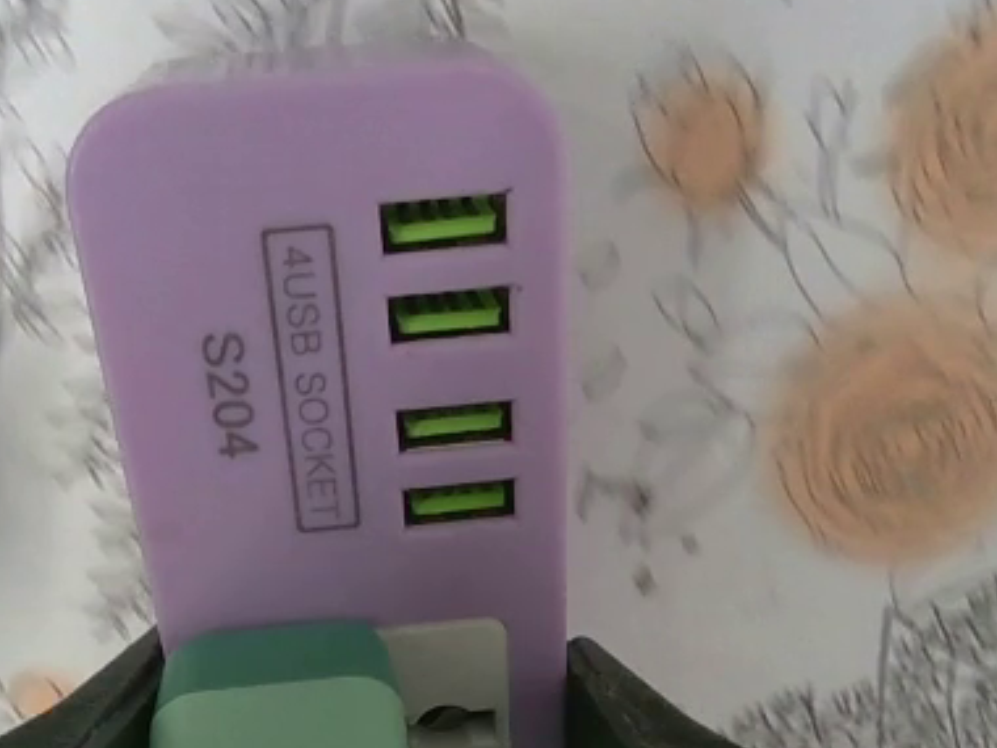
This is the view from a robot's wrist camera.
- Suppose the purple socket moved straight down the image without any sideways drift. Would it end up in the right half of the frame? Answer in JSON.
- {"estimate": "no"}
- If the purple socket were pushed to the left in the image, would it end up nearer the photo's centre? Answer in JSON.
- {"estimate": "no"}
